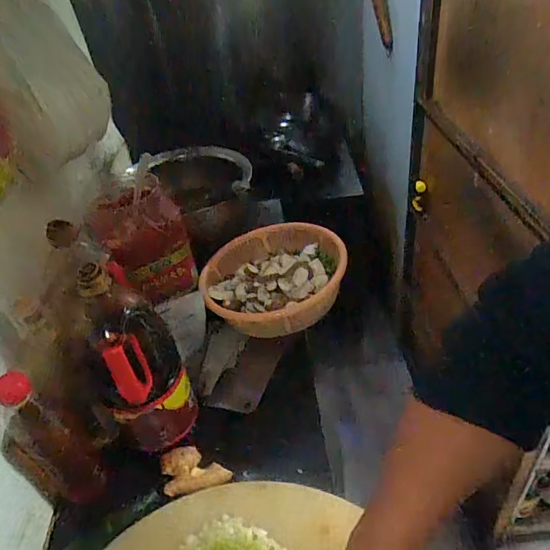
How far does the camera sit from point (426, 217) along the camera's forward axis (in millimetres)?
1261

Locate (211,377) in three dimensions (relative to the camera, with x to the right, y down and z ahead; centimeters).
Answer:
(-9.7, 15.6, 70.0)

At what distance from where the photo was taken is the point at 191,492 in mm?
575

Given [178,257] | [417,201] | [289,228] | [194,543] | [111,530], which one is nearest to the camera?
[194,543]

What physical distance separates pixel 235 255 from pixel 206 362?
24.4 cm

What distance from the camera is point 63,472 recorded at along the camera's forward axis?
1.794 ft

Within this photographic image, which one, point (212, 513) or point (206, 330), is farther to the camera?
point (206, 330)

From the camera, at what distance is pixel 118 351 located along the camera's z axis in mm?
500

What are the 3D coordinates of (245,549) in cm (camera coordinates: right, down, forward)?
(-3.1, 29.3, 49.0)

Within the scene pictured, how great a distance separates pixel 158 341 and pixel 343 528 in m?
0.30

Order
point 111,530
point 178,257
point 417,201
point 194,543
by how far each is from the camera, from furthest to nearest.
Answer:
1. point 417,201
2. point 178,257
3. point 111,530
4. point 194,543

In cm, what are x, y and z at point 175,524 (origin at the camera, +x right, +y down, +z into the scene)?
(-11.4, 28.6, 52.5)

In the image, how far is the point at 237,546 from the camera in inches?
19.37

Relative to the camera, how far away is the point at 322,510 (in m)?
0.52

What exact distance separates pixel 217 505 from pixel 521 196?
703 millimetres

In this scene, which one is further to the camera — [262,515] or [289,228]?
[289,228]

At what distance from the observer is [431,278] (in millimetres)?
1265

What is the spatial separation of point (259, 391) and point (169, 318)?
0.17 meters

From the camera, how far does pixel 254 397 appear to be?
688mm

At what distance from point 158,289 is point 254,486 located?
326mm

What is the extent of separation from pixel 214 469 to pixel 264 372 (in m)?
0.17

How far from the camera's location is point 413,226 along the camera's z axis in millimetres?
1245
